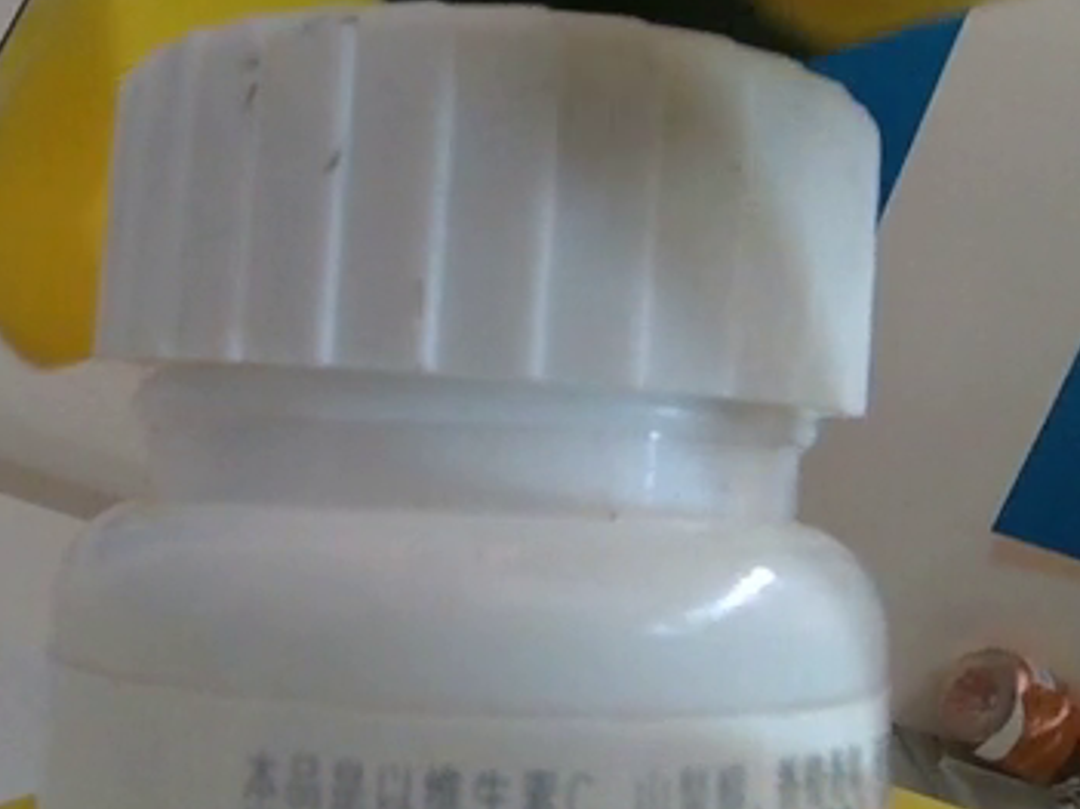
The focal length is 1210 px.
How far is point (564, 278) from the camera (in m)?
0.05
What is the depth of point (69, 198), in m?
0.11
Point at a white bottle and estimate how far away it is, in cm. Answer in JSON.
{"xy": [466, 773], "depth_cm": 4.9}
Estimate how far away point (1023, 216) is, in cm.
60.9
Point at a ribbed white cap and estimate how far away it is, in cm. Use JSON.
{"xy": [487, 192], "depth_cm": 5.1}
